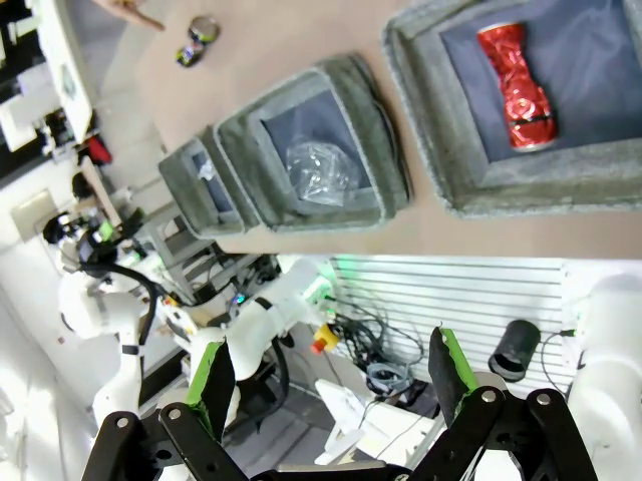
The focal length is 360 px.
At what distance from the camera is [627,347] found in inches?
13.42

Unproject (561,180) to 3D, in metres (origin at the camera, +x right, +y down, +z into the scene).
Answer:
(0.253, -0.072, 0.323)

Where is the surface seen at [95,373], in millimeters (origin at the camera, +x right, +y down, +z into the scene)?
(-3627, 2000, 4971)

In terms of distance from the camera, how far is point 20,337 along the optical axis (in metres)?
3.562

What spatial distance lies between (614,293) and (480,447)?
1.761 ft

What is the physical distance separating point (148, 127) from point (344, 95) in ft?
11.402

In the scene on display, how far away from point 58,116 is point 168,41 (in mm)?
5115

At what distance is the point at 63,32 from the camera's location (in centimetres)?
121.3

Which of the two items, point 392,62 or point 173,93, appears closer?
point 392,62

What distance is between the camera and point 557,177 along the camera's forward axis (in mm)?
327

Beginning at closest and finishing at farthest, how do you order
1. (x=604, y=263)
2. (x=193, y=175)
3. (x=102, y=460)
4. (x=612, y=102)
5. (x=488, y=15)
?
1. (x=102, y=460)
2. (x=612, y=102)
3. (x=488, y=15)
4. (x=604, y=263)
5. (x=193, y=175)

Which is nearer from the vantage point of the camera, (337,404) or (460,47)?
(460,47)

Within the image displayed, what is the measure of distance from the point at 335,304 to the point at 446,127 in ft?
2.302

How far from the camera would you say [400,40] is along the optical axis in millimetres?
333

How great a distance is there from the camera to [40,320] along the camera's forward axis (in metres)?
4.385

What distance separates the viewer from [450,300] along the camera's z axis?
29.66 inches

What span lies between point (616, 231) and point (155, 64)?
37.78 inches

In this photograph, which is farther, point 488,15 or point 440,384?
point 488,15

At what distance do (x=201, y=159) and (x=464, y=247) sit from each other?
640 mm

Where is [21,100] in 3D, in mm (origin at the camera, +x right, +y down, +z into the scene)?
(-4122, -2068, 3561)

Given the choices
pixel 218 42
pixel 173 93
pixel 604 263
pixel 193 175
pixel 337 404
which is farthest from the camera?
pixel 337 404

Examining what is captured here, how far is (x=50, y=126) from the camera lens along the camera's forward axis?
408.1 centimetres

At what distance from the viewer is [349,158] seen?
525 mm
